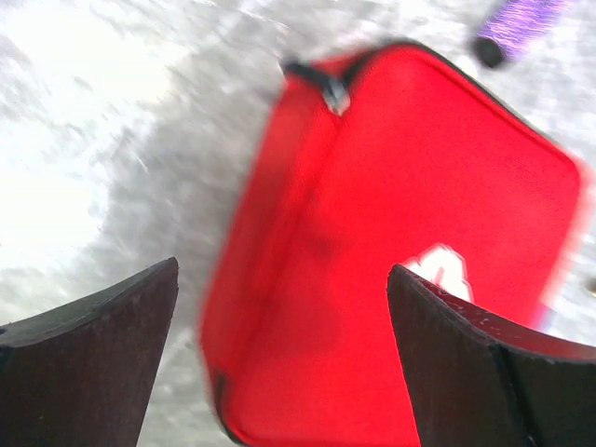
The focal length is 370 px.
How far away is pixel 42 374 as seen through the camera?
70 mm

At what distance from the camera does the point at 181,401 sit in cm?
29.9

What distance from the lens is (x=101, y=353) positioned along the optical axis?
0.091m

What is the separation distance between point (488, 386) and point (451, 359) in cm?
1.7

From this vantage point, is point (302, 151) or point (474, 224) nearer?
point (302, 151)

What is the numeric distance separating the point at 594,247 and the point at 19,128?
61.9 cm

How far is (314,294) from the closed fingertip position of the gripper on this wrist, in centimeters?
6.9

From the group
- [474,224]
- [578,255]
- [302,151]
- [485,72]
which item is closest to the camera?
[302,151]

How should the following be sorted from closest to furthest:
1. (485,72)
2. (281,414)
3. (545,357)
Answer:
(545,357), (281,414), (485,72)

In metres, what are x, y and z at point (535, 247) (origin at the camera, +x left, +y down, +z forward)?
(-0.177, 0.016, 0.266)

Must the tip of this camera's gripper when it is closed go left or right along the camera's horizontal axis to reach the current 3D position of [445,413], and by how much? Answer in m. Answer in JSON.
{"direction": "right", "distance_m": 0.043}

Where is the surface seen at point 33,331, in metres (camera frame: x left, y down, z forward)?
(0.055, 0.022, 0.076)

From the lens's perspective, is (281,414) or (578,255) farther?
(578,255)

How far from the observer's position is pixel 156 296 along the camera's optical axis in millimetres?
126

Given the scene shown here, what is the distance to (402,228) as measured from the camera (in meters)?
0.226

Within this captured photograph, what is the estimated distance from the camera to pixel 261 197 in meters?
0.222

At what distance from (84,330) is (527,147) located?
268 millimetres

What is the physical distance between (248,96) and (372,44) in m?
0.109

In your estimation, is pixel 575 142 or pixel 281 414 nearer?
pixel 281 414

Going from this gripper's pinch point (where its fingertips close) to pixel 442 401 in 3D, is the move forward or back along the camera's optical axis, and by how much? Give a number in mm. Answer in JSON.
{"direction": "back", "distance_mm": 57}

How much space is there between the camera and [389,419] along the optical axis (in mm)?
254

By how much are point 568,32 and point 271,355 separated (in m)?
0.415

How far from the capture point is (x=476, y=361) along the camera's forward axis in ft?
0.247

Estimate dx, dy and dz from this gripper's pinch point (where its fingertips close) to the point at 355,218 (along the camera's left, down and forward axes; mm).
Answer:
(-40, -22, 62)

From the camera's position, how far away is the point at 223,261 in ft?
0.847

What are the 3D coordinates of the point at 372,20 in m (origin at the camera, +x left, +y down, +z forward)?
(-0.058, -0.157, 0.276)

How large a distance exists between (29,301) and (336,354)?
203mm
